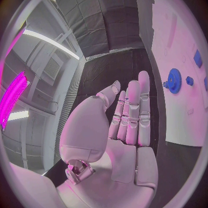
1. What's the depth to the surface at (114,64)?
93.6 cm.
2. Taking depth into account, what's the distance between the surface at (117,74) and the surface at (88,43)?
90.0 cm.
3. Give an estimate of the distance between the surface at (151,63) and the surface at (60,63).
241.6 cm.
4. How far is the surface at (64,101) from where the picture was taken?
144.9 cm.
5. Compute the depth of the surface at (117,74) in camera coordinates.
86.0 cm.
6. Is the distance from the camera to the surface at (88,43) smaller than the distance from the camera to the surface at (151,63)? Return a boolean.
False
